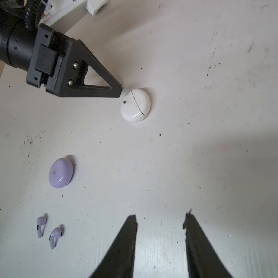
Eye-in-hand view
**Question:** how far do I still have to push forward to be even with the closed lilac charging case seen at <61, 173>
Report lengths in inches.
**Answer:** 5.9

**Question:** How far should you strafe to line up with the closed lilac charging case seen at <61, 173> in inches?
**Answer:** left: 6.5

